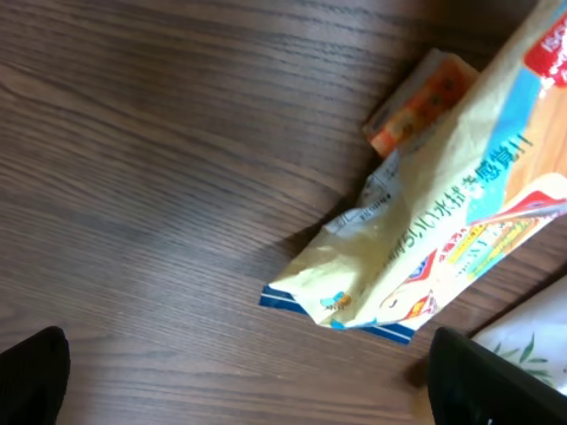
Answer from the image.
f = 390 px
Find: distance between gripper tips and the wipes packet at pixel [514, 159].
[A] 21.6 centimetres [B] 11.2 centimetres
[B] 11.2 centimetres
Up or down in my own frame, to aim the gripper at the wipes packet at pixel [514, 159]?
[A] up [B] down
[A] up
